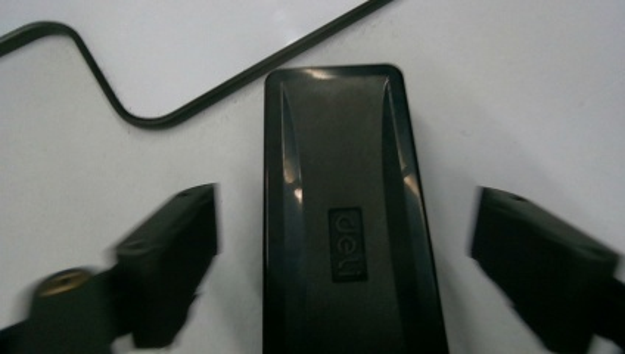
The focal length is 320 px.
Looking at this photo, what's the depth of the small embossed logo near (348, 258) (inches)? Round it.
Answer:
4
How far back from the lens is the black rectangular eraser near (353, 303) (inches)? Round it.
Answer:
3
